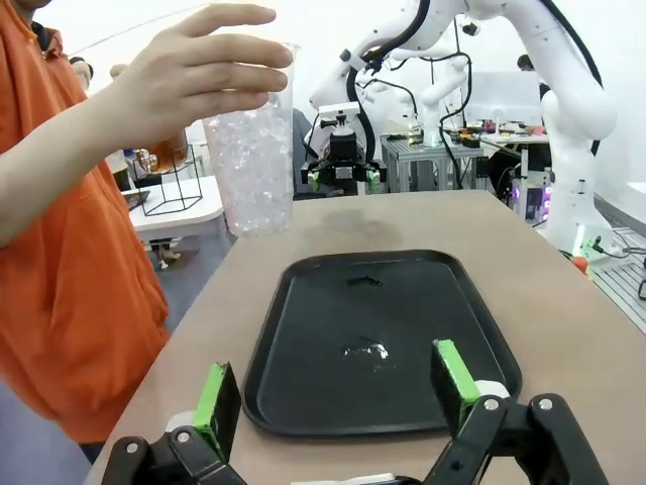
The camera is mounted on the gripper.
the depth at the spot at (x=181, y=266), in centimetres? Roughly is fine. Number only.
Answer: 284
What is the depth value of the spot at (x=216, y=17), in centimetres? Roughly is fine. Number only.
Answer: 21
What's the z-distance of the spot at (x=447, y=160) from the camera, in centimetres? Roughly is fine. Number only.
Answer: 239
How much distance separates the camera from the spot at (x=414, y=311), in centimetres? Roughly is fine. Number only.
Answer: 45
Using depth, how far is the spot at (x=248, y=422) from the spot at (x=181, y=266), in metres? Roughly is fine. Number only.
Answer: 2.79
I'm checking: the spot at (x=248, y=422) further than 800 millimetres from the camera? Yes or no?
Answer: No
